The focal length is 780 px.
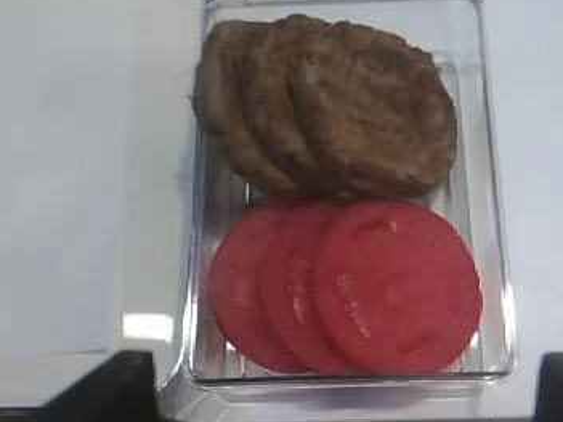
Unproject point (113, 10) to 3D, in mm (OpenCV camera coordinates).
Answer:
(-90, -108, 443)

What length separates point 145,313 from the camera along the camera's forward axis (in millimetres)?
371

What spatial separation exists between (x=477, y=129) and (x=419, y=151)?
1.98 inches

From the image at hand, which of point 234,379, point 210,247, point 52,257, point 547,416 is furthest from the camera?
point 52,257

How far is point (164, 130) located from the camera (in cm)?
41.0

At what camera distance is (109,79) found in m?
0.425

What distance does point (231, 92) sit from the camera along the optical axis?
13.78 inches

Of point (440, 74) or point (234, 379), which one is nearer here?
point (234, 379)

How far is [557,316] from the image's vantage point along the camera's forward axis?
354mm

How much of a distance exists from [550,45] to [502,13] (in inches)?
1.25

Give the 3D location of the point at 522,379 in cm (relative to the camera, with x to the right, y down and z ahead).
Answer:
(10.9, 7.6, 34.4)

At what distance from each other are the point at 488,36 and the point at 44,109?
236mm

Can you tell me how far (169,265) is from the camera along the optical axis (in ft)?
1.247

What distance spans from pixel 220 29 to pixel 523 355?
0.664 feet

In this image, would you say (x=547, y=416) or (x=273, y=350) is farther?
(x=273, y=350)

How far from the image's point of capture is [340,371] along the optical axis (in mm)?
326

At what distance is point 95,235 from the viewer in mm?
390
